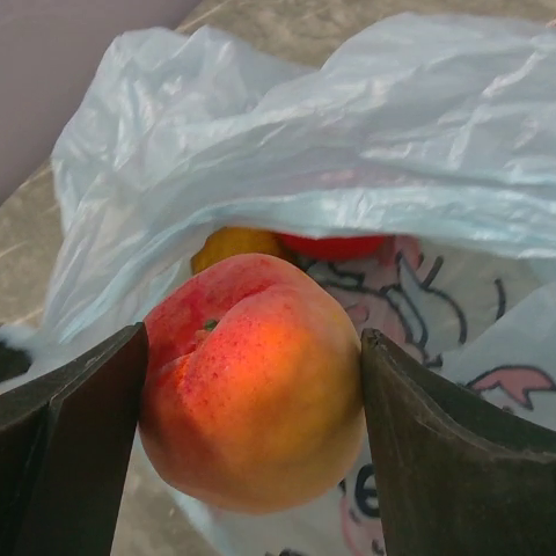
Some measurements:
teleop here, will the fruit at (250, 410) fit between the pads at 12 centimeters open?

yes

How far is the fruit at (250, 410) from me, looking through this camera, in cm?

12.1

